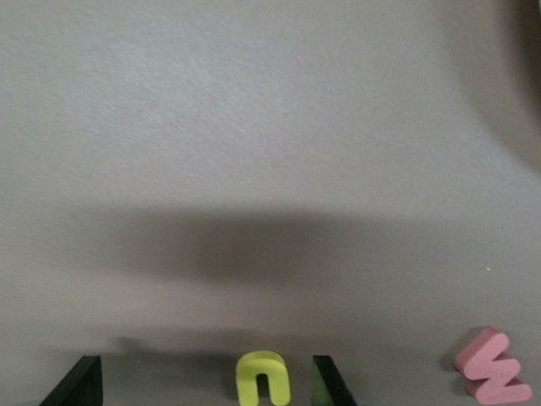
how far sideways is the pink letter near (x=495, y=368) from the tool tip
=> From here, 0.129 meters right.
